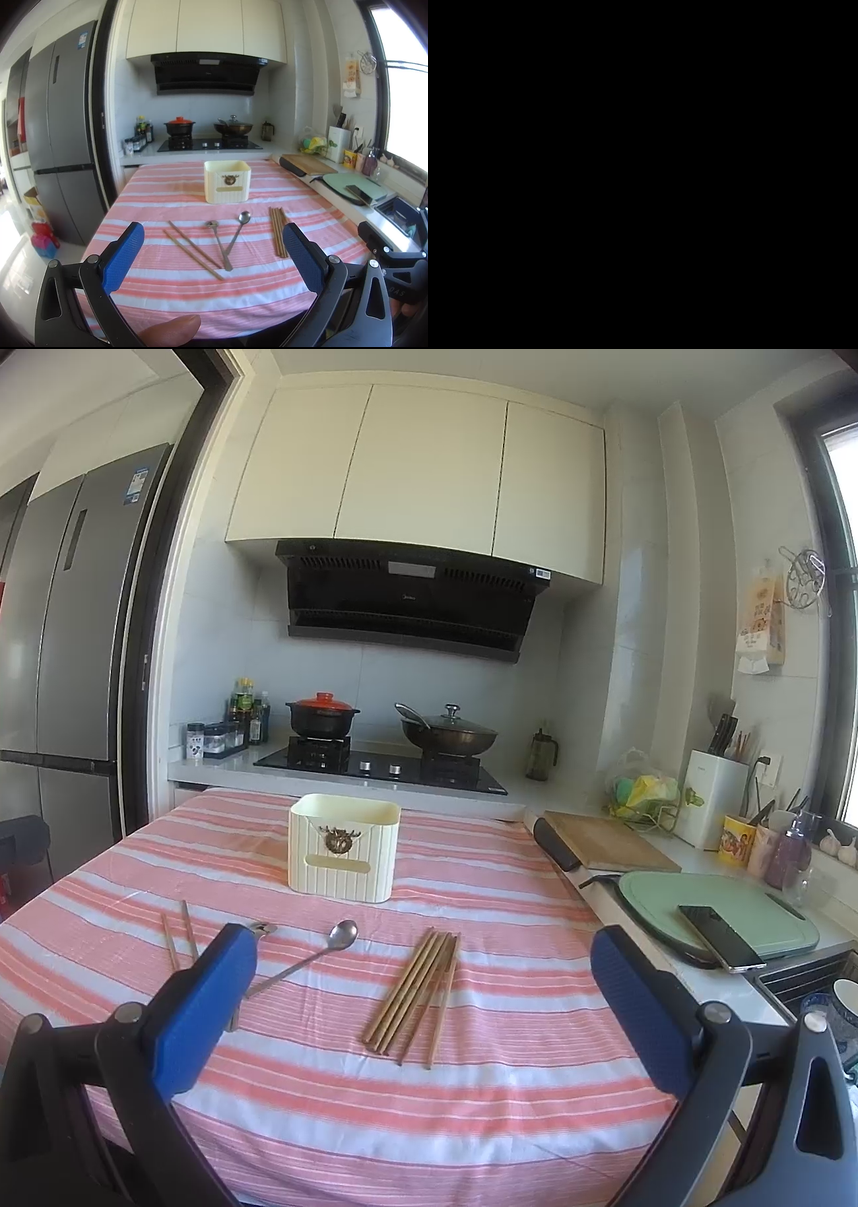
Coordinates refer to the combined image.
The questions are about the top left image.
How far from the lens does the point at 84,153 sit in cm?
83.8

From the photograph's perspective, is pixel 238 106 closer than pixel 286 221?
No

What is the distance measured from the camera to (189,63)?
108.5 cm

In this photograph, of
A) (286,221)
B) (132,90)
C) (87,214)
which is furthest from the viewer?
(132,90)

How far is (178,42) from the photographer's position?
0.876m

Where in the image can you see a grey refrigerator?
(60, 128)

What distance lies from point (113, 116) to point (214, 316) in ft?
3.466

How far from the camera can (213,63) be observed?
1.087 metres

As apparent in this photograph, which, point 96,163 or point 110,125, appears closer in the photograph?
point 110,125

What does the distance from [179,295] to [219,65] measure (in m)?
1.441

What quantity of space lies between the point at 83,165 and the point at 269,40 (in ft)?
5.504

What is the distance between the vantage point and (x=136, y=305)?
223 mm

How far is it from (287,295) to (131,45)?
5.045 feet

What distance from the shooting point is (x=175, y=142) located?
47.44 inches

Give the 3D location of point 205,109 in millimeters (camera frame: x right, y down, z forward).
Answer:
(-69, -631, 1452)

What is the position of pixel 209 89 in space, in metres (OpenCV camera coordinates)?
(-0.023, -0.771, 1.319)

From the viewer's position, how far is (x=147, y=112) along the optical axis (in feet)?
4.510

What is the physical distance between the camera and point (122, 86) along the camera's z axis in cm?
91.2
